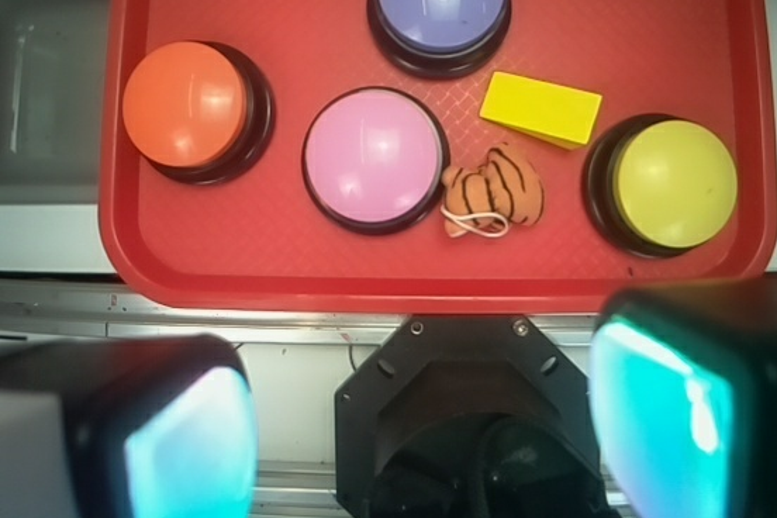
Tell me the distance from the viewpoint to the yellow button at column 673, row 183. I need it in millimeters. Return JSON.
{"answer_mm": 259}

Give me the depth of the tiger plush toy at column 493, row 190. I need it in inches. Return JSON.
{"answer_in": 10.2}

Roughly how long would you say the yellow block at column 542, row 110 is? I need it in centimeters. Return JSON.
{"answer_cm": 6.7}

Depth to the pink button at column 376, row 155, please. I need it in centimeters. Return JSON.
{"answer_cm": 26.1}

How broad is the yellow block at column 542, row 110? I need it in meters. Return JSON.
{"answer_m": 0.033}

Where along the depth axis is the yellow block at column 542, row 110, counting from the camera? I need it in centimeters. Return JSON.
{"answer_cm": 27.9}

